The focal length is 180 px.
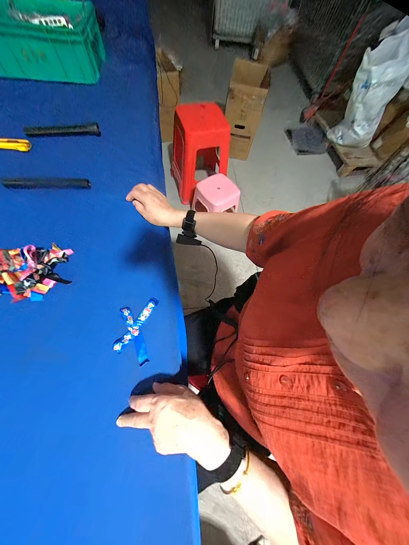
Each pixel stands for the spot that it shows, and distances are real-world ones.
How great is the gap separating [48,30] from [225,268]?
4.115ft

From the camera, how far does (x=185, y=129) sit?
1.08m

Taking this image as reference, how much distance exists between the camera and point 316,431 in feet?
0.60

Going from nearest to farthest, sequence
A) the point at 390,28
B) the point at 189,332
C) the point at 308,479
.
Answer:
1. the point at 308,479
2. the point at 189,332
3. the point at 390,28

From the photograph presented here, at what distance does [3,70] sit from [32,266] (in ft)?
3.09

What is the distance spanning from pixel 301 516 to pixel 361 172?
8.203 ft

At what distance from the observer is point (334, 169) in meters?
1.81

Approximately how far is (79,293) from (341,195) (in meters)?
2.35

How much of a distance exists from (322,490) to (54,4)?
156.3cm

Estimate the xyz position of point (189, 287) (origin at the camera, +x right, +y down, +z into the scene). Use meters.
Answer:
(-0.101, 0.101, 1.161)

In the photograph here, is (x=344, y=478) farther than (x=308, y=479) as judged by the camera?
No

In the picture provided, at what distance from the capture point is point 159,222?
47.9 cm

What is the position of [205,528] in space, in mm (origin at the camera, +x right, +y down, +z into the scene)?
(7, 1162, 796)

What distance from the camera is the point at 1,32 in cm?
61.2

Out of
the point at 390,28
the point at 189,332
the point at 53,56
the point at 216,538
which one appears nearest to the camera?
the point at 189,332

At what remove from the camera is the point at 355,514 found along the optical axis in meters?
0.15

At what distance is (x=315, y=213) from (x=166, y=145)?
183.0 centimetres

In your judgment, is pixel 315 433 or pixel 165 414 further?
pixel 165 414

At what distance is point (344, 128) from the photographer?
1631 millimetres

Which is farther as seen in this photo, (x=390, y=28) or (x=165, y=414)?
(x=390, y=28)

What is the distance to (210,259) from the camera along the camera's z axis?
1.24m

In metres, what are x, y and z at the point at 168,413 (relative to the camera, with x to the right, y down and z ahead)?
(-0.057, 0.220, 0.274)

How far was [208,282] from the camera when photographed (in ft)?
4.05
